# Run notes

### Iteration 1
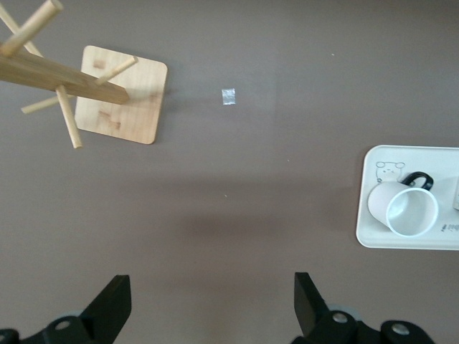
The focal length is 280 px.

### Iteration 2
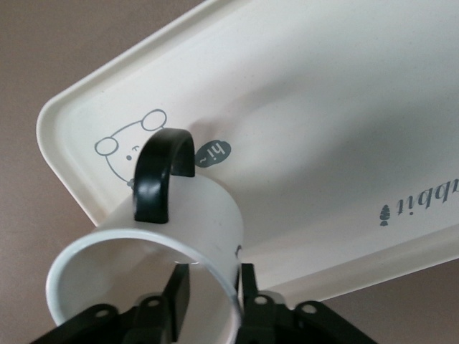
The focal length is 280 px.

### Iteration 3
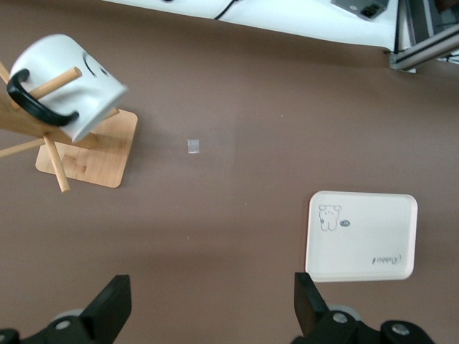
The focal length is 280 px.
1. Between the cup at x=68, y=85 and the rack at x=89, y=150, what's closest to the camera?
cup
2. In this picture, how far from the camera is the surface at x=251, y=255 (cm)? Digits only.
63.7
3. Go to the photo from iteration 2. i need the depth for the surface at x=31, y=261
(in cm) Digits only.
24.2
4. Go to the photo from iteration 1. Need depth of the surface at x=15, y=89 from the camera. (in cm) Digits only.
54.1
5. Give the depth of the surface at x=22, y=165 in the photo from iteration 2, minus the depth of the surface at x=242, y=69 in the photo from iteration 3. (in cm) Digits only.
-41.8
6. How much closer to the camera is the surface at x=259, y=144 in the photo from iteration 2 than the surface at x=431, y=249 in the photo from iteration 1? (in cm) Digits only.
41.1
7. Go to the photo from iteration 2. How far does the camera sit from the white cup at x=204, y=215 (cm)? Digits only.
14.6
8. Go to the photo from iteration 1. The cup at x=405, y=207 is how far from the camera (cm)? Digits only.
58.4
